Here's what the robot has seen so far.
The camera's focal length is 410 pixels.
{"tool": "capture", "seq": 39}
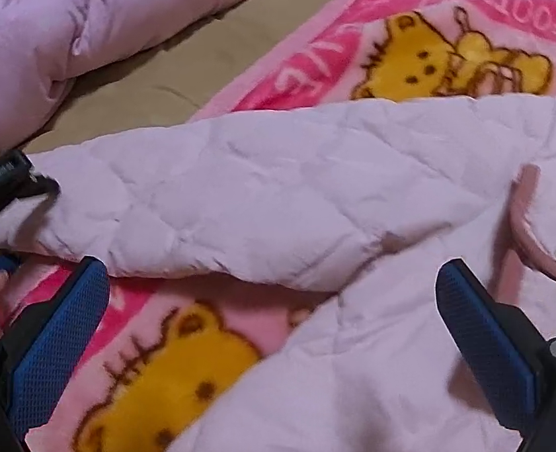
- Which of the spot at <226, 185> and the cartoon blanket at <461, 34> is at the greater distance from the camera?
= cartoon blanket at <461, 34>
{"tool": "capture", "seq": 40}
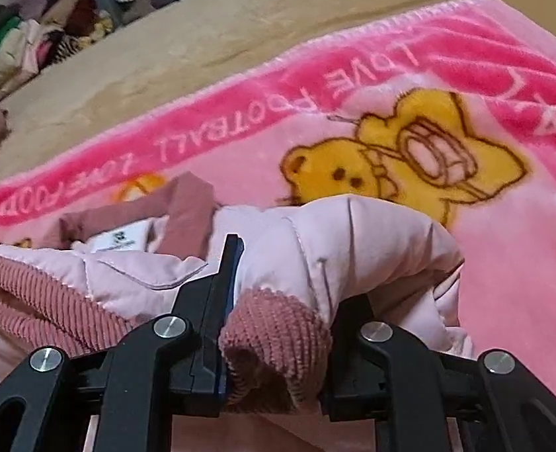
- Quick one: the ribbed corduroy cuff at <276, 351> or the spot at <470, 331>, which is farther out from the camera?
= spot at <470, 331>
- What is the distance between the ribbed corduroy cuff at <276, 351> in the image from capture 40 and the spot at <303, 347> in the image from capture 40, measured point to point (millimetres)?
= 5
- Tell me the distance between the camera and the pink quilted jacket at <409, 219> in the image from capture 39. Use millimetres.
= 241
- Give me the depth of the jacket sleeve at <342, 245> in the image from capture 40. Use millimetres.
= 92
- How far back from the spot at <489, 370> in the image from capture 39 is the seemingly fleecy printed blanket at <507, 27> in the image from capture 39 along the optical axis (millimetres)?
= 304
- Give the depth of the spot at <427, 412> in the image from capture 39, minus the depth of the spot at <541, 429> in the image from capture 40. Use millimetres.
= 130
